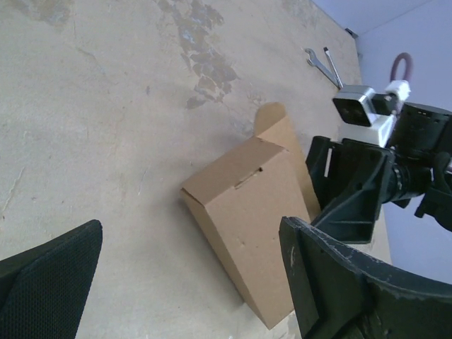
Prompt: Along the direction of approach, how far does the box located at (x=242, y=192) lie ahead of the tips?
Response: 8.1 cm.

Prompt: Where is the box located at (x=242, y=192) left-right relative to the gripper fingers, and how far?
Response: Right 3.5 cm.

